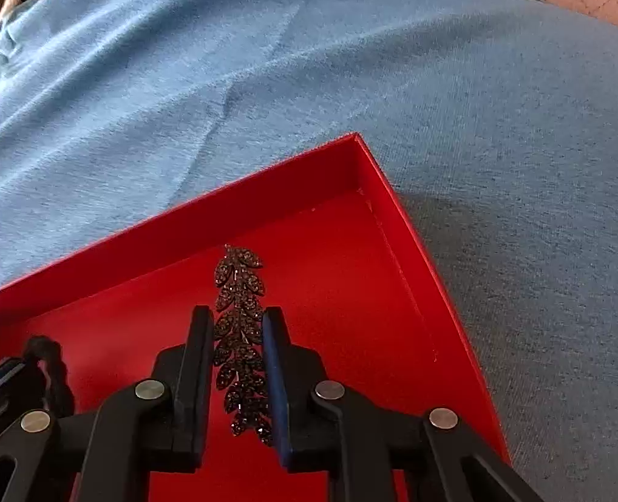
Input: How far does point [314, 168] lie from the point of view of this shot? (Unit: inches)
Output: 5.5 in
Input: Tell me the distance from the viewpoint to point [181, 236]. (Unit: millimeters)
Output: 147 mm
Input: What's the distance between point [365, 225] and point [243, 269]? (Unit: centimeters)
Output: 5.4 cm
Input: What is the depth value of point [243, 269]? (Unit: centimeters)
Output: 12.9 cm
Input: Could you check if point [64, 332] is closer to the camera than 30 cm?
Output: Yes
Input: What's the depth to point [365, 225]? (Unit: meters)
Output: 0.153 m
